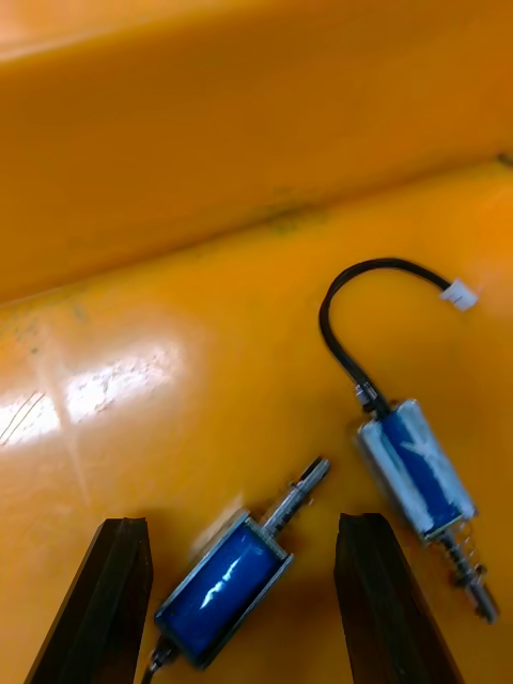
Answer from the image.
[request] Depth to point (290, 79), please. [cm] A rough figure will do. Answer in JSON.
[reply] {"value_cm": 7}
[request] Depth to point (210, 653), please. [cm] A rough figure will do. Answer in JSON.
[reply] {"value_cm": 9}
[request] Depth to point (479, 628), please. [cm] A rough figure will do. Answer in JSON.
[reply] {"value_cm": 10}
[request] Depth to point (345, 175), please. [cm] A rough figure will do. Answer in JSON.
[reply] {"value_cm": 11}
